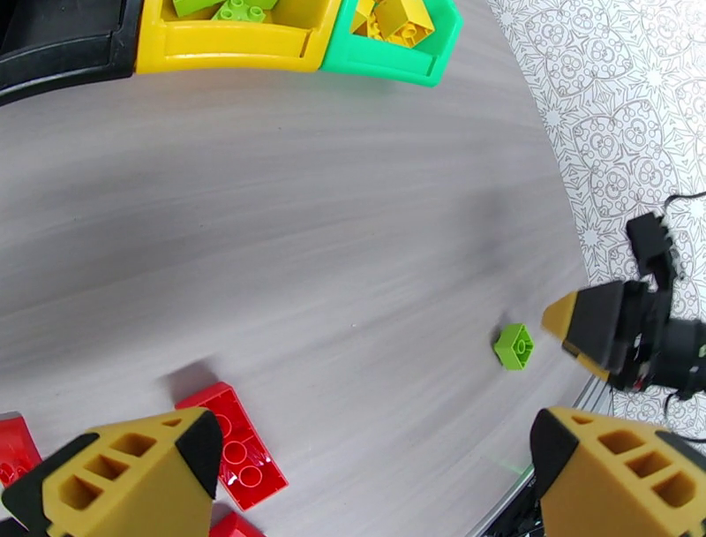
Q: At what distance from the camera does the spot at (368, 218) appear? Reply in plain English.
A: Maybe 10.4 inches.
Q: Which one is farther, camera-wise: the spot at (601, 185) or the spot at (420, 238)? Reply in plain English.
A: The spot at (601, 185) is the farther one.
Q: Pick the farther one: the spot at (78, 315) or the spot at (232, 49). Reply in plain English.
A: It would be the spot at (232, 49).
